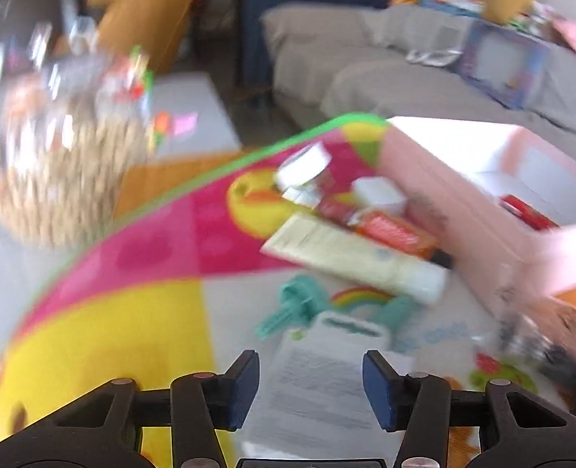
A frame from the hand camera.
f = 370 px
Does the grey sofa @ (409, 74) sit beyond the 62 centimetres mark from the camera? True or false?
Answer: True.
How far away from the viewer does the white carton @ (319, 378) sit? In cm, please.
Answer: About 16.5 centimetres from the camera.
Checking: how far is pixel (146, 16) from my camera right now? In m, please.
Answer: 1.504 metres or so.
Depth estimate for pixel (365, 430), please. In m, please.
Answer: Its depth is about 0.144 metres.
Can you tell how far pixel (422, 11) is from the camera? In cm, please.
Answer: The depth is 154.9 centimetres.
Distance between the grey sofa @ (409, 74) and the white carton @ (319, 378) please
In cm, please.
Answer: 126.6 centimetres or so.
